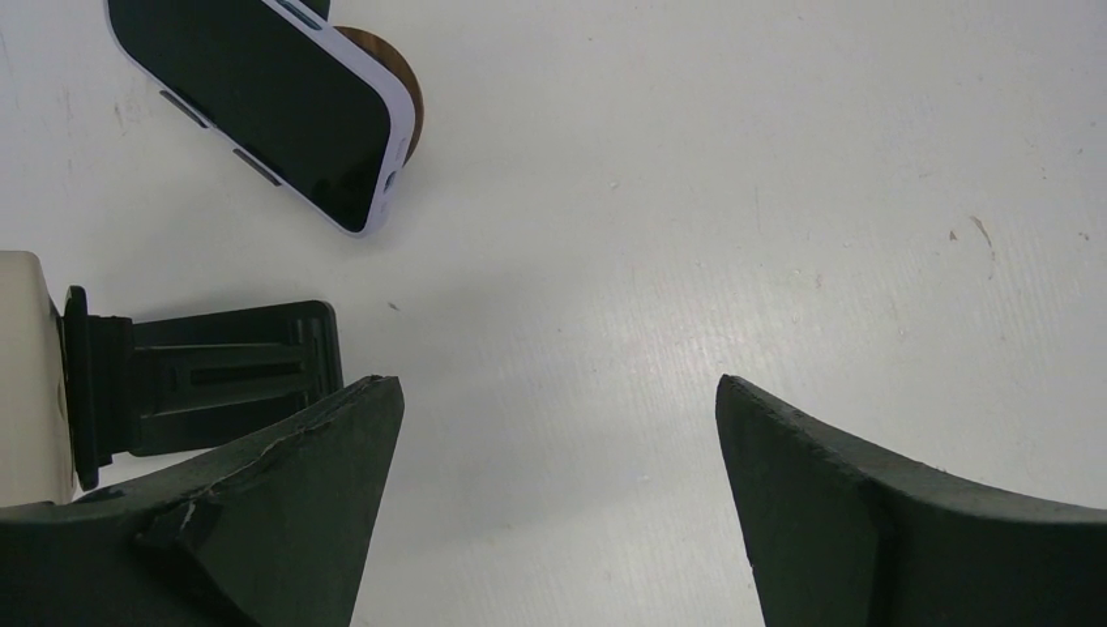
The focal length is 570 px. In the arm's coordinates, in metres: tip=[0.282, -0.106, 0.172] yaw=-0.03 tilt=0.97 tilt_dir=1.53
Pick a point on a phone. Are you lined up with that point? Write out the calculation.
Phone: at (255, 65)
Where the gripper would land if it went straight down: (557, 379)
Error right in the image ≈ -0.117 m
Error up in the image ≈ 0.121 m
Image right, in the arm's axes = (cos(yaw), sin(yaw)) = (cos(-0.03), sin(-0.03)) = (1.000, -0.030)
Image up, in the arm's axes = (-sin(yaw), cos(yaw)) = (0.030, 1.000)
Move = error right × image right + error up × image up = -0.117 × (1.000, -0.030) + 0.121 × (0.030, 1.000) = (-0.113, 0.125) m
New position = tip + move = (0.282, -0.106) + (-0.113, 0.125) = (0.169, 0.019) m
Distance to move = √((-0.113)² + 0.125²) = 0.169 m
Lined up (within 0.02 m)? 0.169 ≥ 0.02, so no
